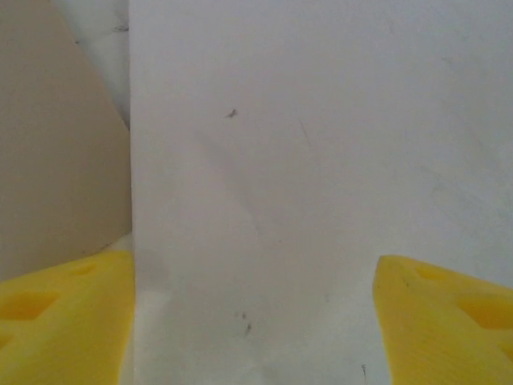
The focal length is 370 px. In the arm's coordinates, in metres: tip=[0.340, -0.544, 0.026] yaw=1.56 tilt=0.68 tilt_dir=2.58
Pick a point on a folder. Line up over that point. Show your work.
Folder: at (20, 122)
Going straight down, the gripper lands at: (245, 265)
Offset right in the image ≈ -0.055 m
Offset up in the image ≈ 0.036 m
Image right, in the arm's axes = (cos(yaw), sin(yaw)) = (cos(1.56), sin(1.56)) = (0.011, 1.000)
Image up, in the arm's axes = (-sin(yaw), cos(yaw)) = (-1.000, 0.011)
Move = offset right × image right + offset up × image up = -0.055 × (0.011, 1.000) + 0.036 × (-1.000, 0.011) = (-0.037, -0.055) m
Target = tip + move = (0.340, -0.544) + (-0.037, -0.055) = (0.303, -0.599) m
Length of the move = √((-0.037)² + (-0.055)²) = 0.066 m
Lined up before the move (within 0.02 m)? 0.066 ≥ 0.02, so no
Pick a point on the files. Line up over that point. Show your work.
Files: at (329, 122)
Going straight down, the gripper lands at: (245, 265)
Offset right in the image ≈ 0.027 m
Offset up in the image ≈ 0.041 m
Image right, in the arm's axes = (cos(yaw), sin(yaw)) = (cos(1.56), sin(1.56)) = (0.011, 1.000)
Image up, in the arm's axes = (-sin(yaw), cos(yaw)) = (-1.000, 0.011)
Move = offset right × image right + offset up × image up = 0.027 × (0.011, 1.000) + 0.041 × (-1.000, 0.011) = (-0.041, 0.027) m
Target = tip + move = (0.340, -0.544) + (-0.041, 0.027) = (0.299, -0.517) m
Length of the move = √((-0.041)² + 0.027²) = 0.049 m
Lined up before the move (within 0.02 m)? 0.049 ≥ 0.02, so no
